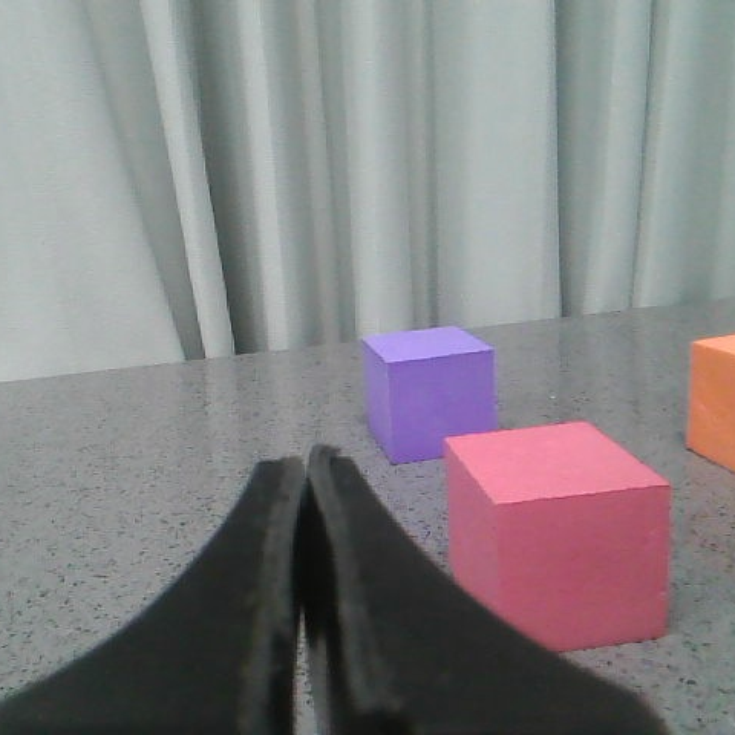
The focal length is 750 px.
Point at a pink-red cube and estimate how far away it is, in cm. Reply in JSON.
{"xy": [558, 519], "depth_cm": 24.8}
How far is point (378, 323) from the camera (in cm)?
68.9
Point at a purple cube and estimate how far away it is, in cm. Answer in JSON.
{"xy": [429, 378], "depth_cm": 41.0}
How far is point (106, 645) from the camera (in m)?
0.067
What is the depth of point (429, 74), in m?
0.664
